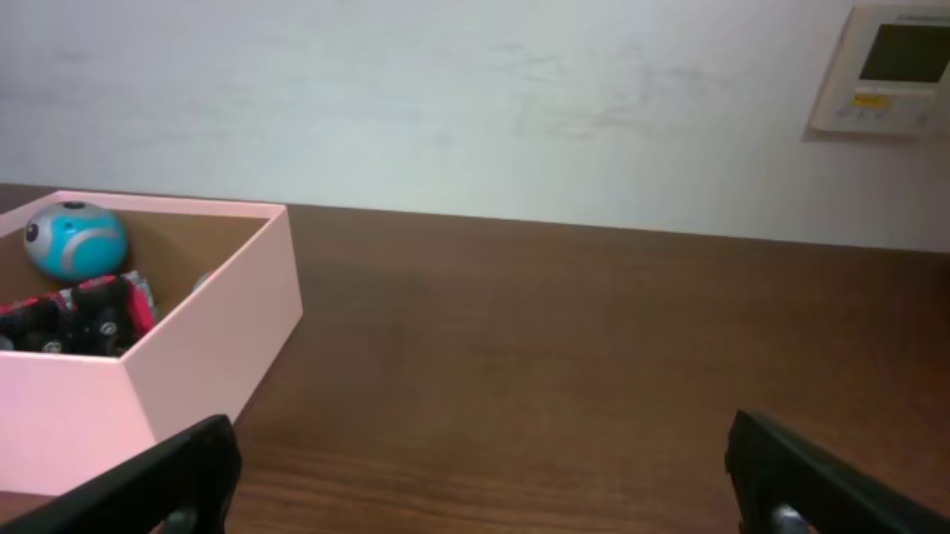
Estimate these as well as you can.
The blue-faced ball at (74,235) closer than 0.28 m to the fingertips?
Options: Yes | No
No
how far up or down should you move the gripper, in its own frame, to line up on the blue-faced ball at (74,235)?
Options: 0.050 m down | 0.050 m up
0.050 m down
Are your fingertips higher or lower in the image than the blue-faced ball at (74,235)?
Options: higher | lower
lower
